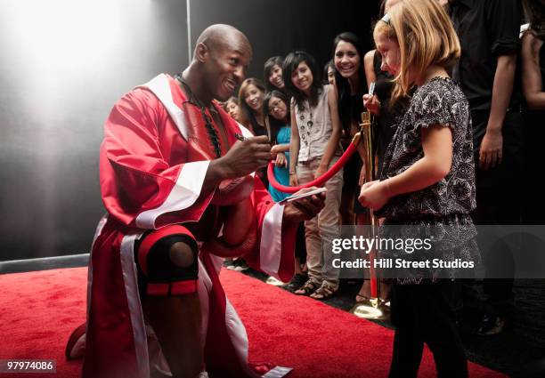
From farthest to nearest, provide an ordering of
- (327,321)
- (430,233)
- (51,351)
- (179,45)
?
(179,45), (327,321), (51,351), (430,233)

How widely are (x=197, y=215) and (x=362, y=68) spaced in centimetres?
219

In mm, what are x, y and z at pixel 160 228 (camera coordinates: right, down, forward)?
(-363, 127, 1378)

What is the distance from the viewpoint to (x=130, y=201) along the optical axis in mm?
1472

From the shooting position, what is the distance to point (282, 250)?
1.70 meters

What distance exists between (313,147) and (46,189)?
9.08 ft

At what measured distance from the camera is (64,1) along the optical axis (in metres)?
3.90

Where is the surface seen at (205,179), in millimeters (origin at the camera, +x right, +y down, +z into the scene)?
(-217, -32, 1368)

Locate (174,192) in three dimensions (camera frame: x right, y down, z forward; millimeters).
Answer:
(-312, 11, 1356)

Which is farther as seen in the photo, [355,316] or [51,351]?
[355,316]

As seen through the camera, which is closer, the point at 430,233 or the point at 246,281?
the point at 430,233

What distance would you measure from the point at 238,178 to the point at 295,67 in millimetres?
2066

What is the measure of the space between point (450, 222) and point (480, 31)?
1.28m

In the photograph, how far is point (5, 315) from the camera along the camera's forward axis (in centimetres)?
282

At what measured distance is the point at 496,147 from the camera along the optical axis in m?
2.07

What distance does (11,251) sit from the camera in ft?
13.6

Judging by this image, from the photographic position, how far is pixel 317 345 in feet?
7.12

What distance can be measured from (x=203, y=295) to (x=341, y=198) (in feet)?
6.56

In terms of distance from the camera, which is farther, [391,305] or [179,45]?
[179,45]

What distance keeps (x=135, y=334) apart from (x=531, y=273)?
3522 mm

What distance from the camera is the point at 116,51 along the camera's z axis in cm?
373

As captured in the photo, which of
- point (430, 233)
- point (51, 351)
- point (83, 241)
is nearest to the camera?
point (430, 233)

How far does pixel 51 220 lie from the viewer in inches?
168
